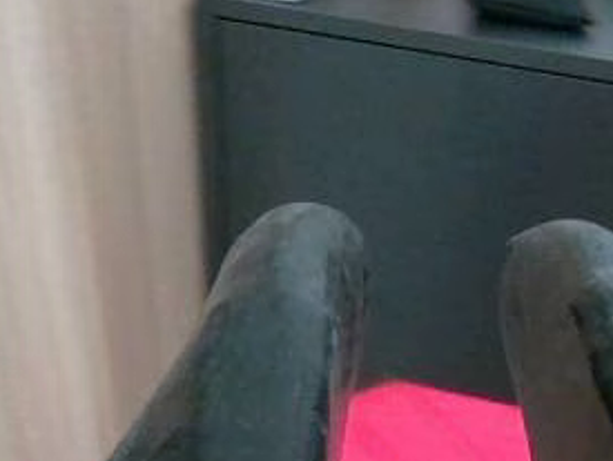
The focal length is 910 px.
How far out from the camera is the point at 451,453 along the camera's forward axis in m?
0.44

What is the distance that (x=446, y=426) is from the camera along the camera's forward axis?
1.519ft

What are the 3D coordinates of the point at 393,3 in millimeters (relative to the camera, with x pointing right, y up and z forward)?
(75, 194, 781)

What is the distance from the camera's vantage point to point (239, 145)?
32.38 inches

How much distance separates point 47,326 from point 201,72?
0.835ft

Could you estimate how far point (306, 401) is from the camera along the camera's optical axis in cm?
6.3

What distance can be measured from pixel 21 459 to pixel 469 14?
1.936 ft

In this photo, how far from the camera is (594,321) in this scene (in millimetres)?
70

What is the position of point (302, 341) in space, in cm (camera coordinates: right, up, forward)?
(0.0, -0.8, 6.7)

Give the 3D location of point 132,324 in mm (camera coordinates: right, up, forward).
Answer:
(-150, -81, 794)

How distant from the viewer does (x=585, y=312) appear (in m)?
0.07

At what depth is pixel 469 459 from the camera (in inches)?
17.36

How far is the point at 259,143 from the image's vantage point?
32.02 inches

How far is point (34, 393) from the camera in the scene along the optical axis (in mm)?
830
